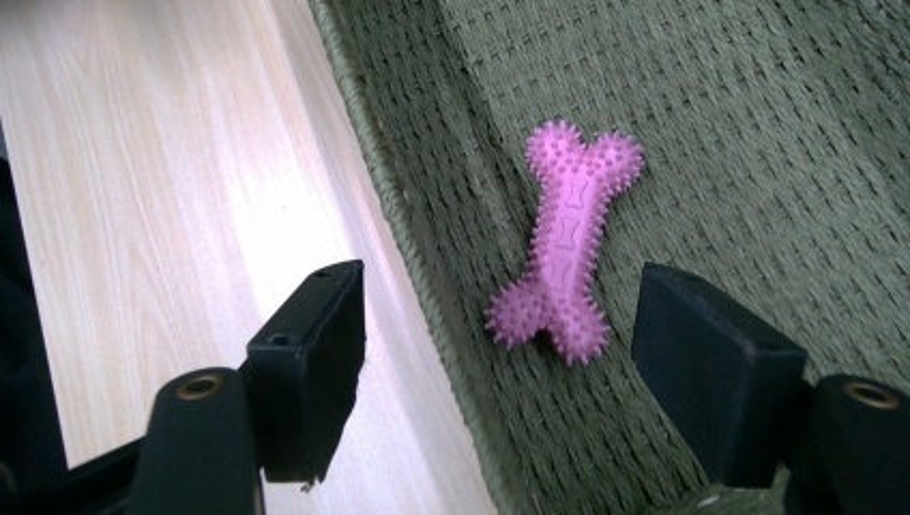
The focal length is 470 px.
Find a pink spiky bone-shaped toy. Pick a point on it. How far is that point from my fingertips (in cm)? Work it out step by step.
Where the fingertips would meet: at (491, 284), depth ≈ 11.2 cm
Pink spiky bone-shaped toy: at (563, 252), depth ≈ 22.1 cm
Ahead = object depth - fingertip depth = 22.1 - 11.2 = 10.9 cm
Right of the fingertips ≈ 4.3 cm
Down from the fingertips ≈ -0.9 cm
Straight-line distance = √(ahead² + right² + down²) = √(10.9² + 4.3² + (-0.9)²) = 11.8 cm
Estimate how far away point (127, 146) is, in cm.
30.7
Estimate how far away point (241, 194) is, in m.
0.288
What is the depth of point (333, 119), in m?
0.288
